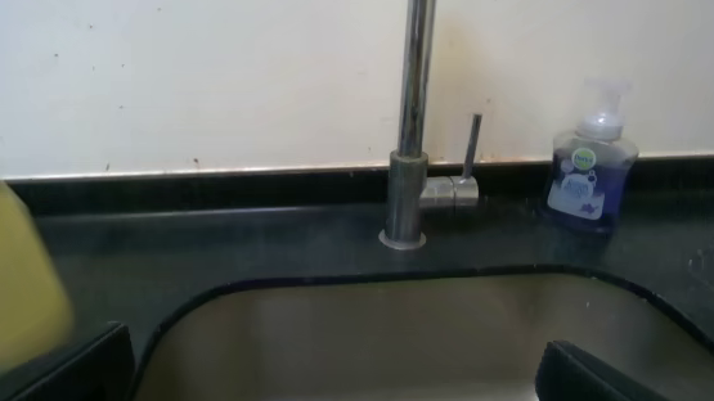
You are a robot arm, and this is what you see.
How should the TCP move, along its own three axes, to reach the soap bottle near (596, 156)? Right by 0.269 metres, down by 0.086 metres, forward by 0.350 metres.
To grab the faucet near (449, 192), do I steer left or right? right
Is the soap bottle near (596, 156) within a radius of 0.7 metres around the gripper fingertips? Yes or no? Yes.
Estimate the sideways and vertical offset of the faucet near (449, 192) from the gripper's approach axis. Right by 0.107 metres, down by 0.107 metres.
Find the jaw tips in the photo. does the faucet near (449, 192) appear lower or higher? Higher.
